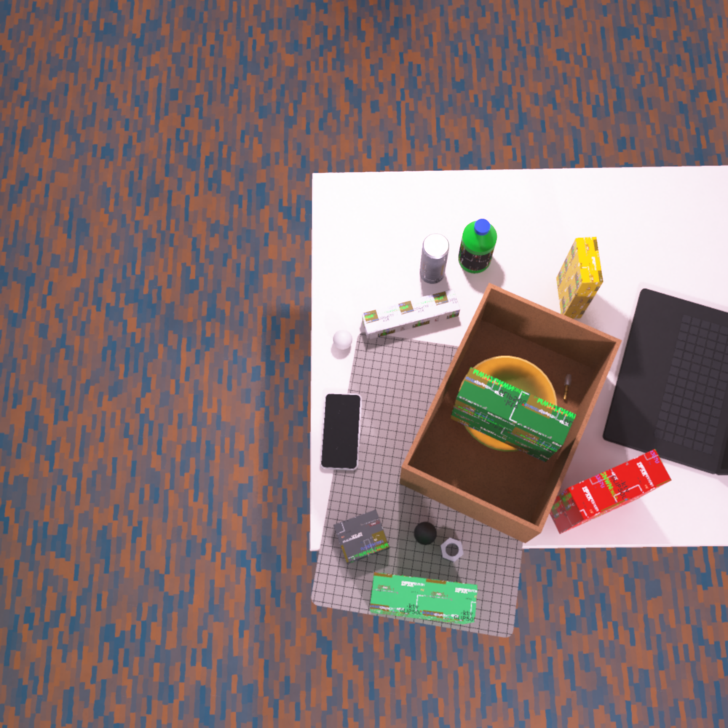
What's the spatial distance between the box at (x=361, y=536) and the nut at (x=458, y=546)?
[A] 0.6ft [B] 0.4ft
[A] 0.6ft
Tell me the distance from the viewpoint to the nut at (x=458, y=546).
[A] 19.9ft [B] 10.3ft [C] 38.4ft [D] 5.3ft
[D] 5.3ft
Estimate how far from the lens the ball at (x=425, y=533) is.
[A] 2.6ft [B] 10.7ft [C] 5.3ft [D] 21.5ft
[C] 5.3ft
